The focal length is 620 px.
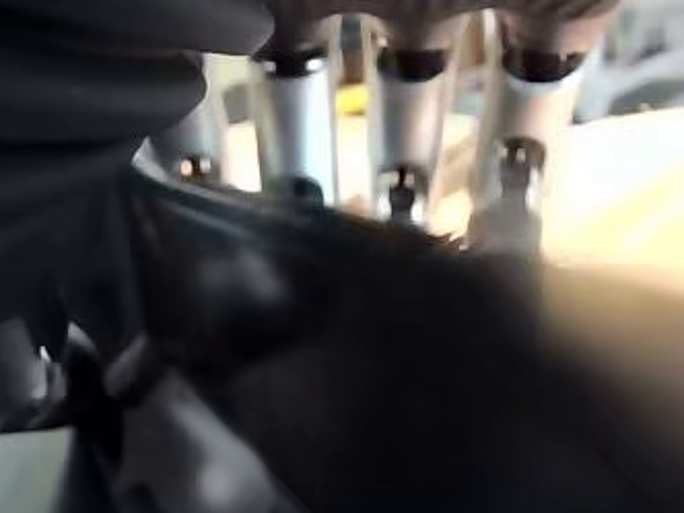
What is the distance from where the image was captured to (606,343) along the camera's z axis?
0.100 meters

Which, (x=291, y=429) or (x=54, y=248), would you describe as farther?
(x=291, y=429)

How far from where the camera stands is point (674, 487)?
8.5 centimetres

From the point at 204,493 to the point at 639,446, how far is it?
7.3cm

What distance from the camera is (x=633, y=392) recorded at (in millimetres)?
95

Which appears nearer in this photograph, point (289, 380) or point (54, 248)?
point (54, 248)

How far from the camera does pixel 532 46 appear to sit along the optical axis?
10.0 cm

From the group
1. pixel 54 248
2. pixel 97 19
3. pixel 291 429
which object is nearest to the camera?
pixel 97 19

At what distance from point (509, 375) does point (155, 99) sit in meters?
0.070

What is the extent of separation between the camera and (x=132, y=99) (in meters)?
0.064

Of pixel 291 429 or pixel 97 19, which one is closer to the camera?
pixel 97 19

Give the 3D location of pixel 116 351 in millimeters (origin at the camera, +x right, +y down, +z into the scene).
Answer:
(-43, 18, 118)

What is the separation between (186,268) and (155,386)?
0.027 m

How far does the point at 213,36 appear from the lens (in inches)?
2.48

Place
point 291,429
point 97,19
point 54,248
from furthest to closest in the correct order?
point 291,429, point 54,248, point 97,19

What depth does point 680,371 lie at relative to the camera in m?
0.095

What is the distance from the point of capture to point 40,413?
0.333 ft

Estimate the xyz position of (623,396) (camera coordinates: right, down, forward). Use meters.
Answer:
(0.042, 0.021, 0.095)

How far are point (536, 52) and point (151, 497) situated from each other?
105 millimetres

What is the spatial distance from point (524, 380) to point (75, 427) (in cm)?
8.9

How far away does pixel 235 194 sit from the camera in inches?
4.33

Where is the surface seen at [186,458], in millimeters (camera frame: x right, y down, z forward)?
(-29, 38, 116)

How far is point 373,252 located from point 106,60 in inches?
2.18
